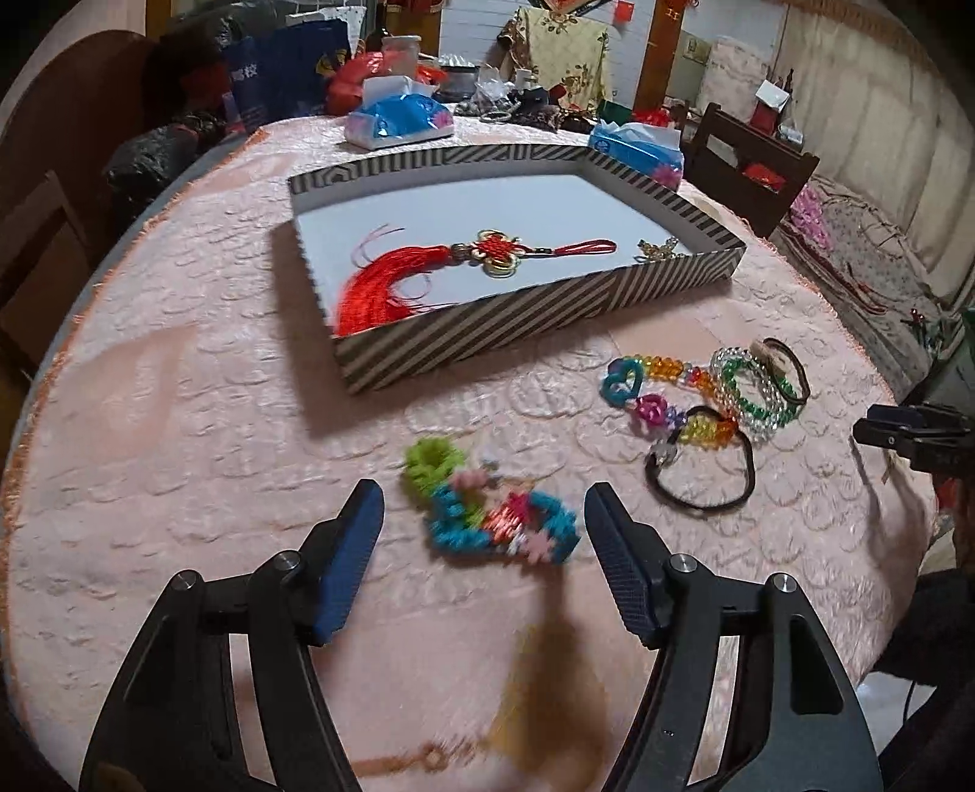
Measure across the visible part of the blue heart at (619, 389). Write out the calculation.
Real size ≈ 2.4 cm
Edge pixels: (614, 406), (629, 358)
Apparent size = sqrt((629 - 614)^2 + (406 - 358)^2) = 50 px
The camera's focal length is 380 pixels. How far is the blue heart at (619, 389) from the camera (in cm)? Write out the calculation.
Distance from the camera = focal length * real size / apparent size = 380 * 2.4 / 50 = 18.2 cm
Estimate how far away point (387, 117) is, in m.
0.38
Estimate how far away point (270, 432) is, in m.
0.15
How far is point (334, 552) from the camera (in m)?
0.08
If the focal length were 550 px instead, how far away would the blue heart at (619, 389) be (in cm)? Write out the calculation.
Distance from the camera = focal length * real size / apparent size = 550 * 2.4 / 50 = 26.4 cm
